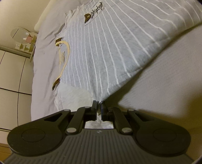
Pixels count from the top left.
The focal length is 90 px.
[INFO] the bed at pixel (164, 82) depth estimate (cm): 9.6
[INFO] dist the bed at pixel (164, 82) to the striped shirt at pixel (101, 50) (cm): 13.6
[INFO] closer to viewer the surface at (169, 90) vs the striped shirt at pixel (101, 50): surface at (169, 90)
